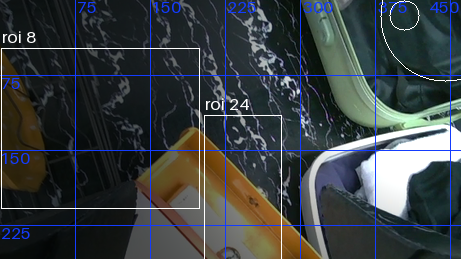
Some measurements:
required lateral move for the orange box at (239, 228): right
